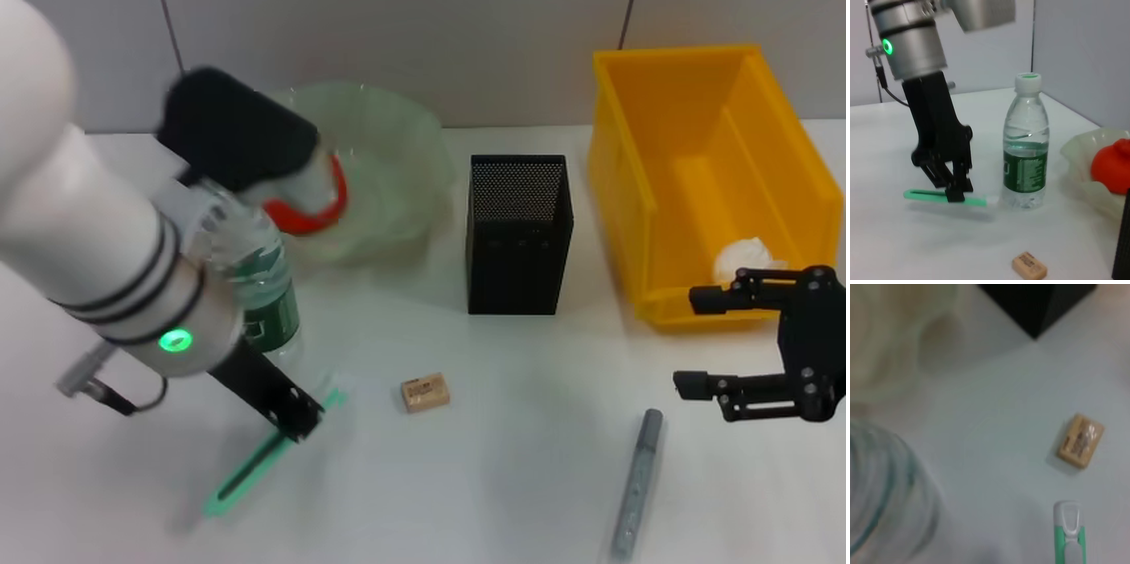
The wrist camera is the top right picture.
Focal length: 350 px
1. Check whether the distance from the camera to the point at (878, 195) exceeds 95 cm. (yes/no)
No
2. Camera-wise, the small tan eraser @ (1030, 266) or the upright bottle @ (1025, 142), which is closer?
The small tan eraser
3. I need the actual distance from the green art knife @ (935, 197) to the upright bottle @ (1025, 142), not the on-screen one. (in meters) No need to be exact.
Roughly 0.13 m
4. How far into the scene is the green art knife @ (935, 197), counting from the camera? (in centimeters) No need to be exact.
Roughly 44 cm
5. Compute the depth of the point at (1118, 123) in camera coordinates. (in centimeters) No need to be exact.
Roughly 68 cm
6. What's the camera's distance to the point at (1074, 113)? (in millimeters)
Roughly 800 mm
